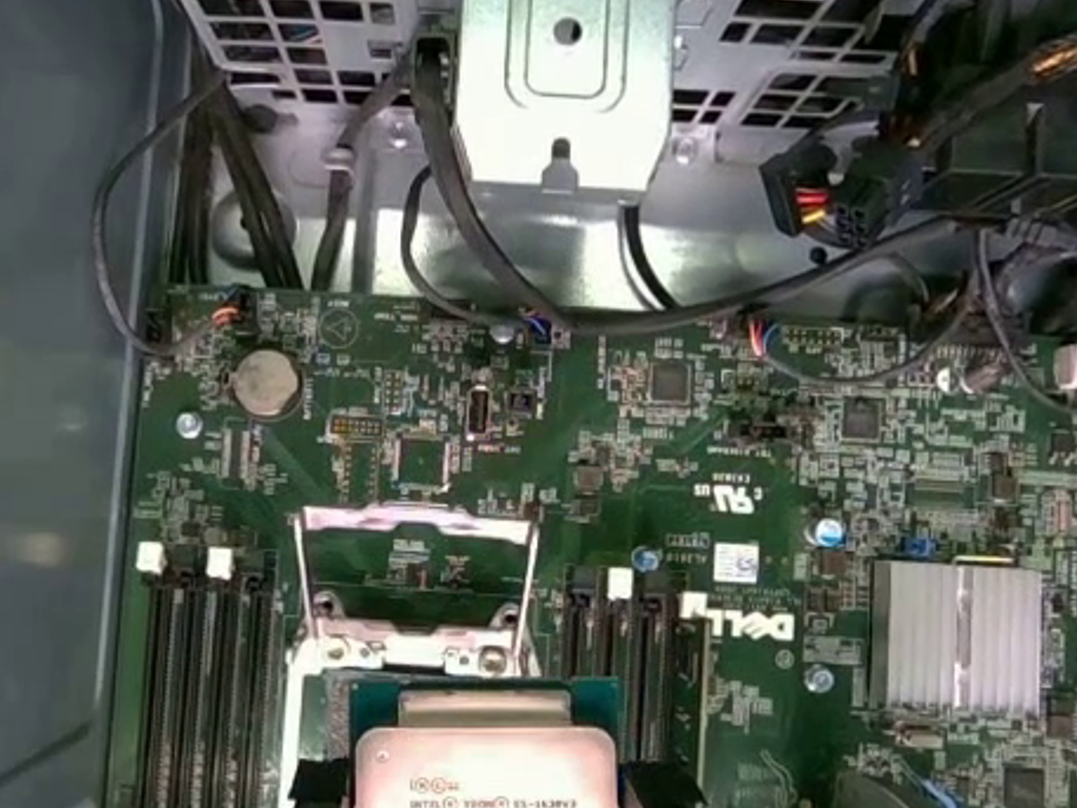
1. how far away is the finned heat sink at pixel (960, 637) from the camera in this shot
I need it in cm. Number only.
26.5
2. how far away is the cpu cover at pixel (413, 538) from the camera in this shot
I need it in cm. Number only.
28.4
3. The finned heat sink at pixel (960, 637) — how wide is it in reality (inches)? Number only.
1.8
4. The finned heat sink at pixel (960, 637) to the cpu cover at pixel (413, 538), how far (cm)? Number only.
16.1
